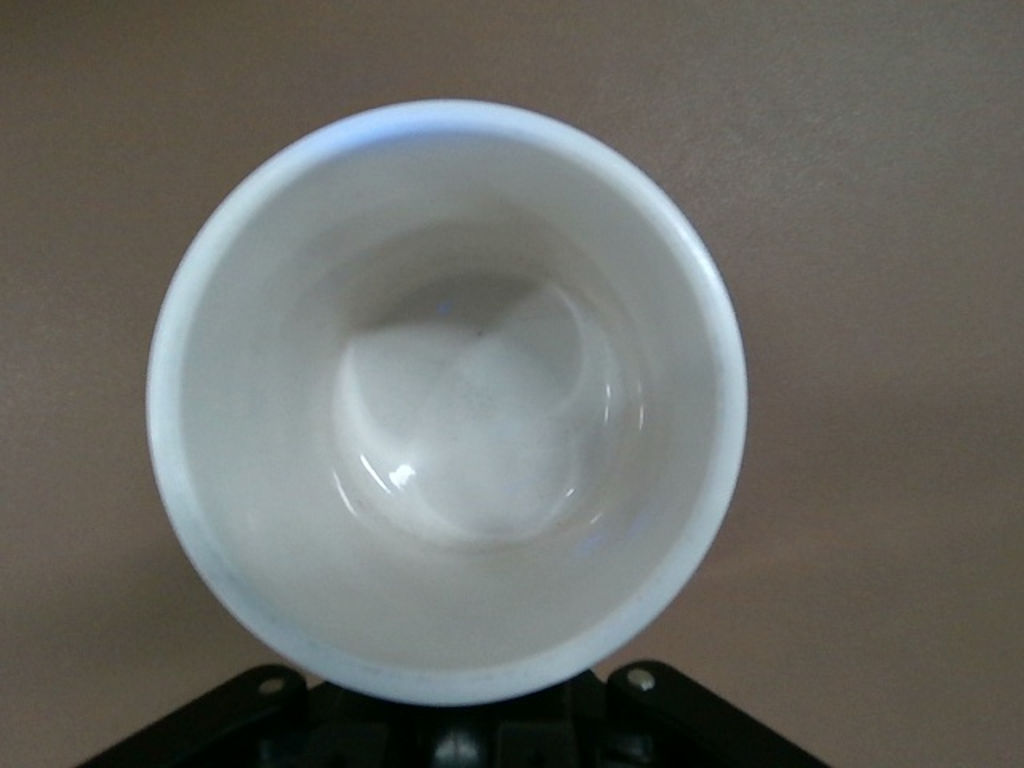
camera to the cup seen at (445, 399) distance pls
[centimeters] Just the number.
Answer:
16.9
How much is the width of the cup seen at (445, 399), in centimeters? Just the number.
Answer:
9.3
